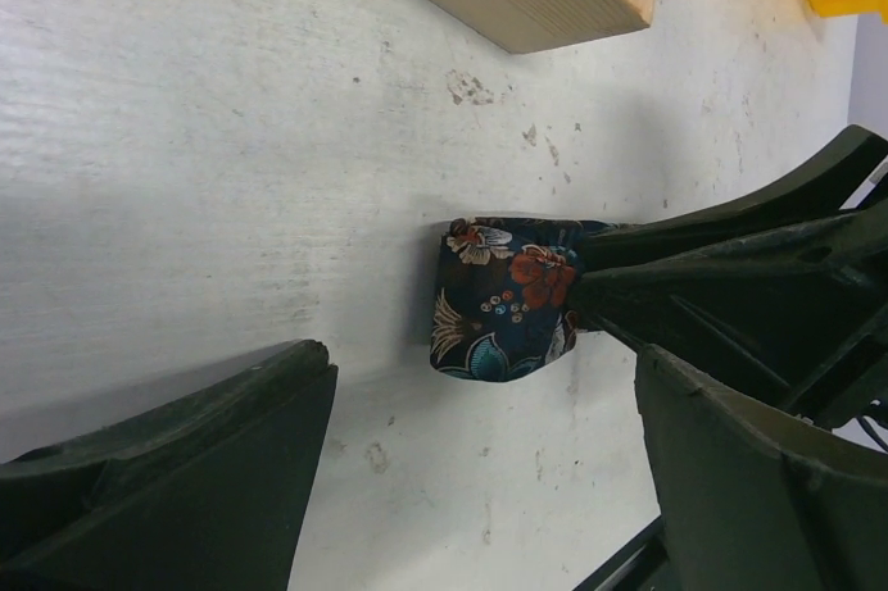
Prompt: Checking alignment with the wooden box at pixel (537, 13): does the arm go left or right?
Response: The wooden box at pixel (537, 13)? right.

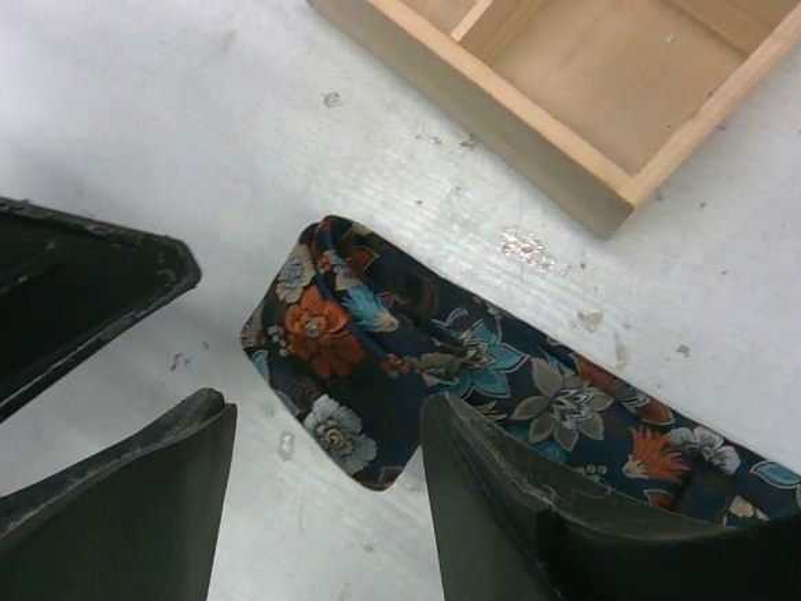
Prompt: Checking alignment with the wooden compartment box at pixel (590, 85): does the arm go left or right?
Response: The wooden compartment box at pixel (590, 85)? right.

